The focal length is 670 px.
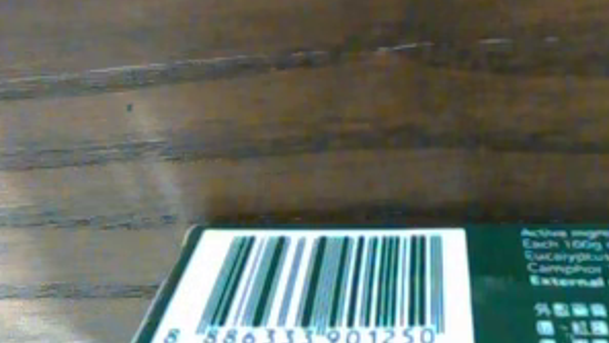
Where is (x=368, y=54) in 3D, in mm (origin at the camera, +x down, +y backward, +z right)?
(-12, -70, 7)

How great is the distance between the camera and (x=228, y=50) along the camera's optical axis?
0.073 meters

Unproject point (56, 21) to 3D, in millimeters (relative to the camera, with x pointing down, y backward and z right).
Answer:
(-16, -75, -25)

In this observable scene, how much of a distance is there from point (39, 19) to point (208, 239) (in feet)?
0.095

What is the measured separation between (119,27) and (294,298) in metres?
0.033

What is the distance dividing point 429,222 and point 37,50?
0.154 feet

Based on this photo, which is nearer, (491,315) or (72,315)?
(491,315)

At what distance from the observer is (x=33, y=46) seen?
7.7 centimetres

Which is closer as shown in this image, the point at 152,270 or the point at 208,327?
the point at 208,327

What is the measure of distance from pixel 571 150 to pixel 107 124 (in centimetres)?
5.2

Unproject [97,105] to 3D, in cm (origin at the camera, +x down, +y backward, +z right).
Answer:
(-0.7, -7.9, -2.2)

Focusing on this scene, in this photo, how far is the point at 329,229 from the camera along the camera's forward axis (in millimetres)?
79

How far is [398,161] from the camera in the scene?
76 mm

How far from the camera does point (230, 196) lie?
83 millimetres

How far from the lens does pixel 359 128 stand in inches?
2.95

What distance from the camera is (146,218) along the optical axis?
0.284ft

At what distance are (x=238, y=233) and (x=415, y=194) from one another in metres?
0.021

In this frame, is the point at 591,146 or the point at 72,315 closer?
the point at 591,146

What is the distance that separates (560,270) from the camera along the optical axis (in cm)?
6.8

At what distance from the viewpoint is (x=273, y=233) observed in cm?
8.0
